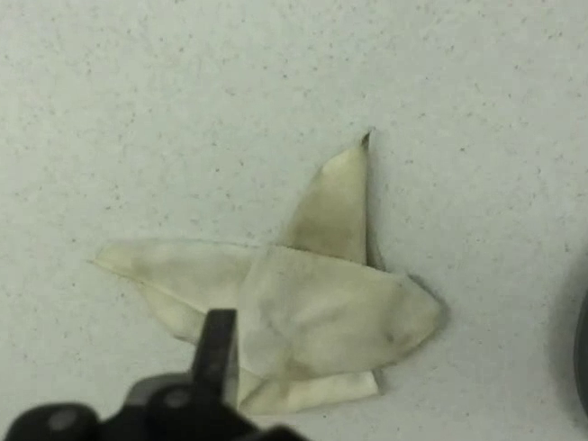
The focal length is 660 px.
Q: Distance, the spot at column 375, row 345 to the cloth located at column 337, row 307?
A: 4.1 centimetres
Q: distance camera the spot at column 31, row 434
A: 10.3 centimetres
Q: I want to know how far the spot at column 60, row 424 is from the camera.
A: 10.4 centimetres
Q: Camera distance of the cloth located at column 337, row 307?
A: 44.4 centimetres
